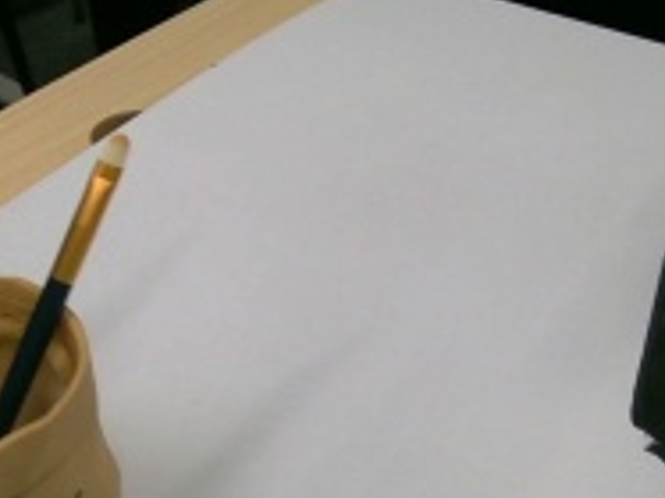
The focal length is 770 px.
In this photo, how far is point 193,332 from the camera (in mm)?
309

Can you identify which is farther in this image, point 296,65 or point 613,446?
point 296,65

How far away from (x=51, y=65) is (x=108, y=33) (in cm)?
33.8

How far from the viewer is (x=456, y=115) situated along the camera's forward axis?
1.461 ft

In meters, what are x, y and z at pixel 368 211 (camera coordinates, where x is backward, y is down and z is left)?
(-0.376, -0.018, -0.015)

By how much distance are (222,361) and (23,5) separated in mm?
1895

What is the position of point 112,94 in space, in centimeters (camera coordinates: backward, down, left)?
(-47.4, -9.8, 13.9)

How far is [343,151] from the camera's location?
41.1cm

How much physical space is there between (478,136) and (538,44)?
11.7 cm

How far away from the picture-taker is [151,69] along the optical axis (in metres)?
0.501

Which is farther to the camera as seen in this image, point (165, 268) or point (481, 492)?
point (165, 268)

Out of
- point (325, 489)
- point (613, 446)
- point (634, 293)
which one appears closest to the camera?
point (325, 489)

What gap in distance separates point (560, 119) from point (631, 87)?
6.0 centimetres

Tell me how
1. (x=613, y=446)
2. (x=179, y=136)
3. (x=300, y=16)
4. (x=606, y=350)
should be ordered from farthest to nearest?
1. (x=300, y=16)
2. (x=179, y=136)
3. (x=606, y=350)
4. (x=613, y=446)

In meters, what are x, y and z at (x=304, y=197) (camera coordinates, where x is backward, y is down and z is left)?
(-0.380, -0.025, 0.015)

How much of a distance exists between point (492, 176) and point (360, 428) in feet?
0.566

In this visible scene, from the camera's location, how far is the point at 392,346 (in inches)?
12.31

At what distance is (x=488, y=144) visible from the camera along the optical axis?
1.395 feet

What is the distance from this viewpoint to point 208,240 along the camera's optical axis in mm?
352

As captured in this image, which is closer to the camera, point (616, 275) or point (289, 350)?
point (289, 350)

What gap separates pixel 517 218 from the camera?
381 mm

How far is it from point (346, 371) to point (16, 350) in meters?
0.128

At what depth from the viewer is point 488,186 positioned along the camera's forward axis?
1.301 ft
